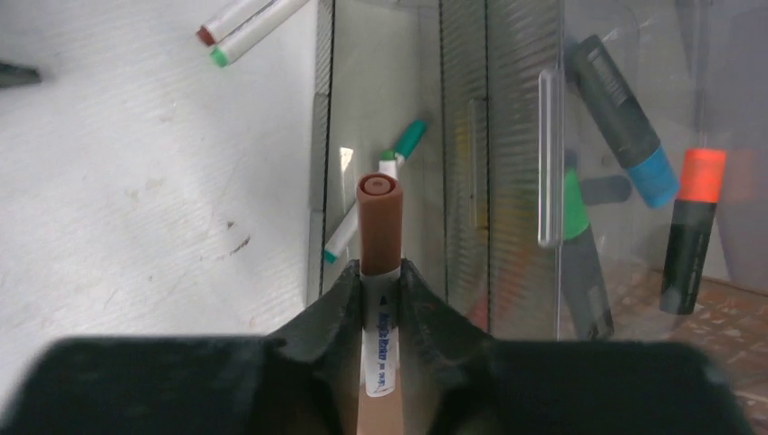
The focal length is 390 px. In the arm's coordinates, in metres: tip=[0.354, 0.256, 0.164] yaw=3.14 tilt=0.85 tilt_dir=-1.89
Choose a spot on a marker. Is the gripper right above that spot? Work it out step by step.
Marker: pixel (696, 197)
Where the gripper would land: (316, 229)
Offset right in the image ≈ 0.208 m
Offset up in the image ≈ 0.024 m
Image right, in the arm's axes = (cos(yaw), sin(yaw)) = (cos(3.14), sin(3.14)) = (-1.000, 0.002)
Image up, in the arm's axes = (-sin(yaw), cos(yaw)) = (-0.002, -1.000)
Move = offset right · image right + offset up · image up = 0.208 · (-1.000, 0.002) + 0.024 · (-0.002, -1.000) = (-0.208, -0.024) m
Target = tip + move = (0.354, 0.256) + (-0.208, -0.024) = (0.146, 0.232) m
Distance to move = √((-0.208)² + (-0.024)²) = 0.209 m
Lined up (within 0.02 m)? 0.209 ≥ 0.02, so no
